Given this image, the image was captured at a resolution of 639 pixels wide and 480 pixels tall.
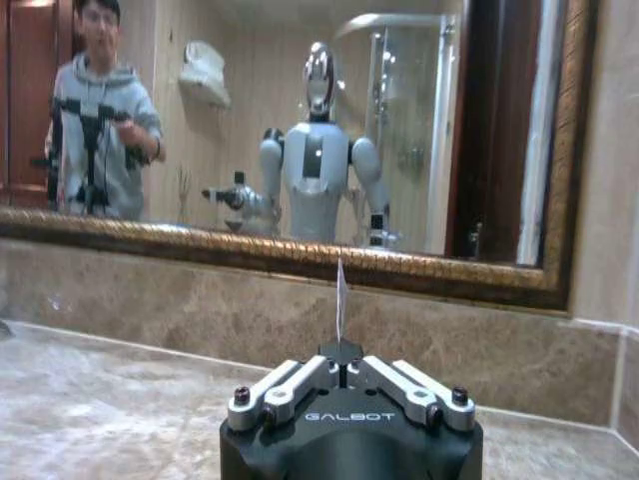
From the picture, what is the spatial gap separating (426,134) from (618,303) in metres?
1.909

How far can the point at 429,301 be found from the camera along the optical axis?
0.534 metres

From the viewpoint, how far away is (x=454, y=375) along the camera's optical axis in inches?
20.81

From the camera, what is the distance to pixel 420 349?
1.766ft

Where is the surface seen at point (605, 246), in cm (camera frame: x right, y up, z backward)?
(42.3, 0.0, -47.8)

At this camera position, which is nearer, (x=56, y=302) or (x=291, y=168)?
(x=56, y=302)

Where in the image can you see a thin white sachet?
[342,301]

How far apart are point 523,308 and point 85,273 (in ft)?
2.619

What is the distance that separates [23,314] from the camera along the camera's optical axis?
661 mm

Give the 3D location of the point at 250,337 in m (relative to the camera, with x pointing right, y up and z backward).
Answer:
(-0.129, -0.123, -0.585)

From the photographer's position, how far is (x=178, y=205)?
7.992ft

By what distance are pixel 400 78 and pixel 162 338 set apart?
208.5 cm

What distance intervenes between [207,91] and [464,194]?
1.953 meters

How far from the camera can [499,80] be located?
1.360 meters

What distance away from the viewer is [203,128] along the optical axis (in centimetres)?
262.5

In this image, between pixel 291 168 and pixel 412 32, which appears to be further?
pixel 412 32

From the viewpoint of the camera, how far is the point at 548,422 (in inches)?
19.38

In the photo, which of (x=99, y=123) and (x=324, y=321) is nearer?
(x=324, y=321)
